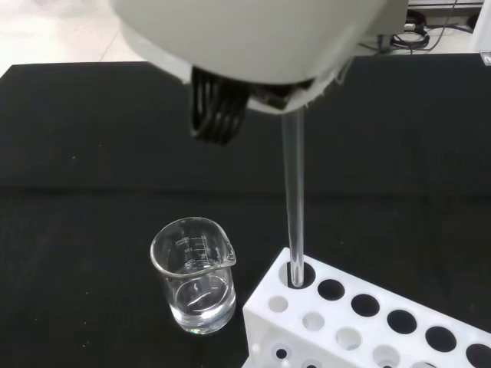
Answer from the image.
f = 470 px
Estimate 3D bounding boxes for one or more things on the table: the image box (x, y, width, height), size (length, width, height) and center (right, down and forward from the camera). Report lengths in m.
glass beaker: [150, 217, 86, 117], [0.068, 0.066, 0.099], [-0.045, 0.089, 0.441] m

